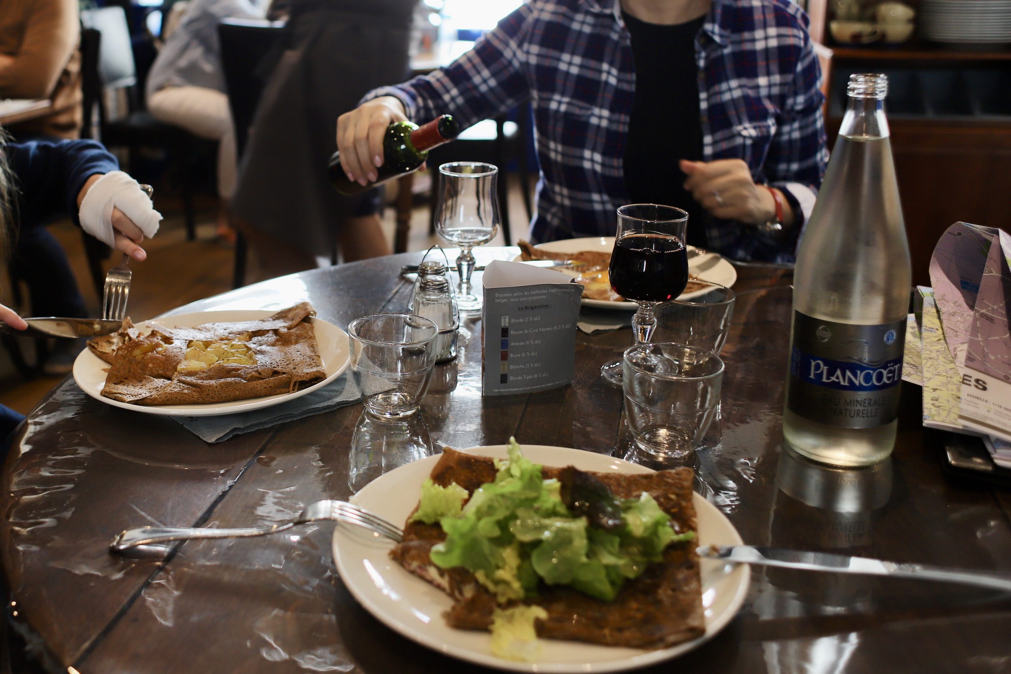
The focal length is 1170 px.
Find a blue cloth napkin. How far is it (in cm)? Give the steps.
Pixel: (275, 412)
Opposite edges: (186, 428), (360, 390)
Apparent size = sqrt((360 - 186)^2 + (428 - 390)^2) = 178 px
Physical size: about 15.6 cm
Distance from the camera = focal length * physical size / apparent size = 1170 * 15.6 / 178 = 102.5 cm
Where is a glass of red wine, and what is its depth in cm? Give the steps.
Pixel: (647, 266)
Opposite edges: (619, 385), (659, 205)
Apparent size = sqrt((659 - 619)^2 + (385 - 205)^2) = 184 px
Physical size: about 17.1 cm
Distance from the camera = focal length * physical size / apparent size = 1170 * 17.1 / 184 = 108.7 cm
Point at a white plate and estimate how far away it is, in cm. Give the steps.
Pixel: (325, 342)
Opposite edges: (76, 381), (349, 353)
Apparent size = sqrt((349 - 76)^2 + (381 - 353)^2) = 274 px
Physical size: about 25.4 cm
Distance from the camera = focal length * physical size / apparent size = 1170 * 25.4 / 274 = 108.5 cm
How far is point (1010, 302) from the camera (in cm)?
98.8
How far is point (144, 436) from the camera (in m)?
0.986
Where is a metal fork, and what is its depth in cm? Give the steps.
Pixel: (311, 512)
Opposite edges: (109, 545), (394, 524)
Apparent size = sqrt((394 - 109)^2 + (545 - 524)^2) = 286 px
Physical size: about 20.4 cm
Distance from the camera = focal length * physical size / apparent size = 1170 * 20.4 / 286 = 83.5 cm
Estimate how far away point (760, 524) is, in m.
0.882
